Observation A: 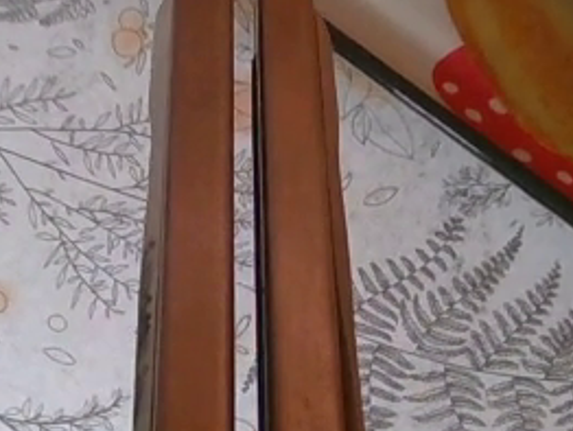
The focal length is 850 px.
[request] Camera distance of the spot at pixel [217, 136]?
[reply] 91 mm.
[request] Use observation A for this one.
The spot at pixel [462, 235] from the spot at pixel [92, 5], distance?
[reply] 147 mm.
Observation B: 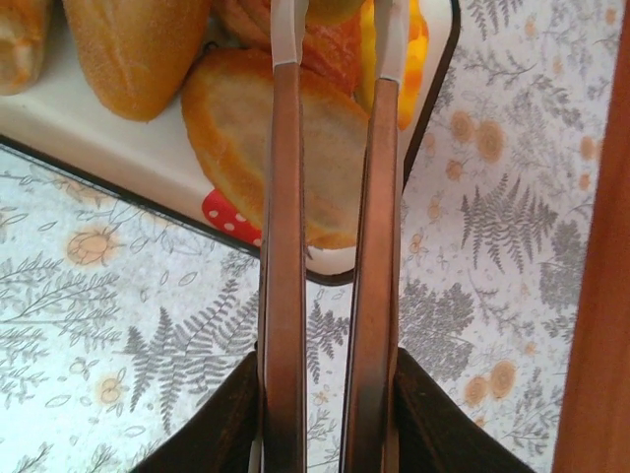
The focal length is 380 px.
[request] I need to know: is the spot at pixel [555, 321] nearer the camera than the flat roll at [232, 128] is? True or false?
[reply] False.
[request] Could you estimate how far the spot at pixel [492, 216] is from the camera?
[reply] 366 mm.
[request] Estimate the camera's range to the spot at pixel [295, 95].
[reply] 93 mm.
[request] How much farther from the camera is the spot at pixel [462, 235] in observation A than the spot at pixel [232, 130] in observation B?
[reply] 105 mm.
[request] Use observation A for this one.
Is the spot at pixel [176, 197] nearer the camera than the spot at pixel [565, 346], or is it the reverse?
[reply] The spot at pixel [176, 197].
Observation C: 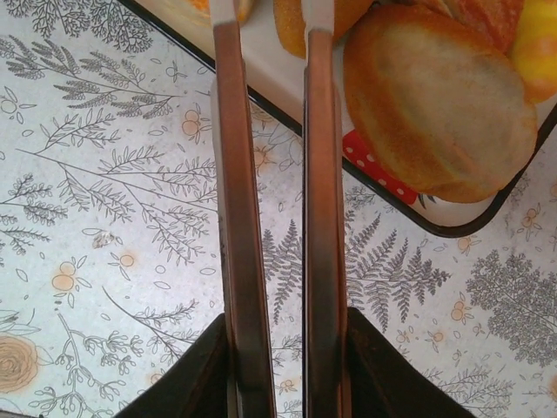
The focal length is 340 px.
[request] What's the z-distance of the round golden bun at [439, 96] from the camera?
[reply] 185 mm.
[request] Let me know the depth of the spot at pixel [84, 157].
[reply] 212 mm.
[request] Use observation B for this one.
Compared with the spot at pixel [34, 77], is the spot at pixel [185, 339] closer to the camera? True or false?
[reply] False.
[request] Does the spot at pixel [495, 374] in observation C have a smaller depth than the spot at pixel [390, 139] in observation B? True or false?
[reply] False.
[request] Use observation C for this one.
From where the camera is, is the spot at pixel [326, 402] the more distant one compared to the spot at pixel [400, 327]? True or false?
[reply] False.
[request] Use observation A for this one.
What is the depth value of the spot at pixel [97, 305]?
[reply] 285 mm.
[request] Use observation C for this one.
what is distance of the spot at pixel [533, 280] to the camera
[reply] 287 mm.
